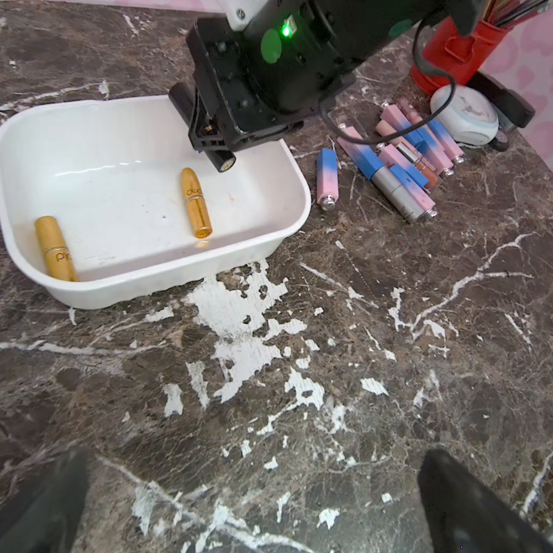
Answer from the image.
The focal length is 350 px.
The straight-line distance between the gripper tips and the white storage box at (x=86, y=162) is 33 cm.
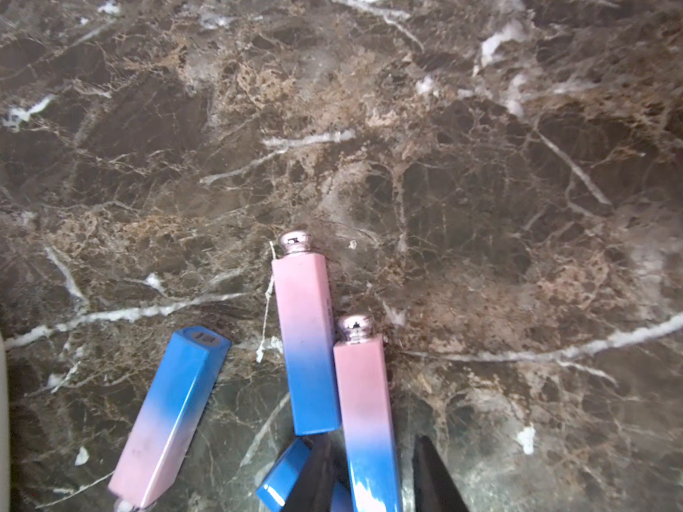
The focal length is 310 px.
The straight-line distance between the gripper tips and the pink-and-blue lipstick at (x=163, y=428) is 10 cm.
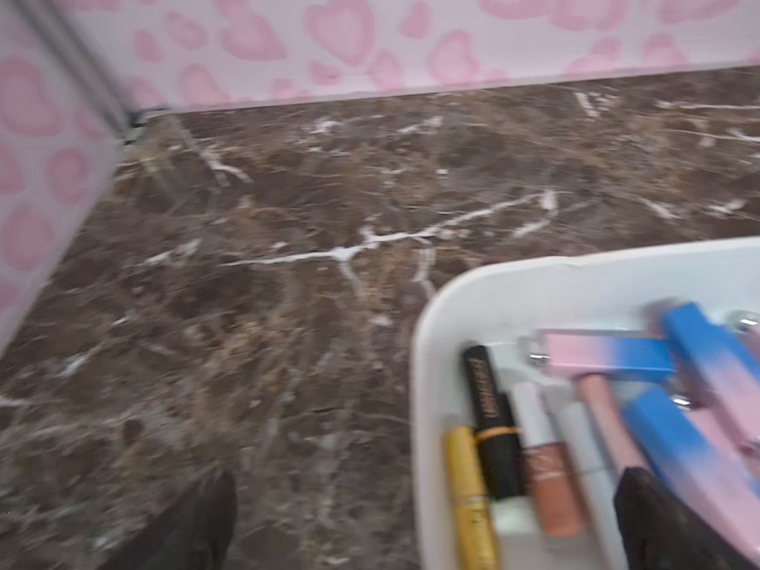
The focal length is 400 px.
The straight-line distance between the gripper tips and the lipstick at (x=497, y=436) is 14 cm.
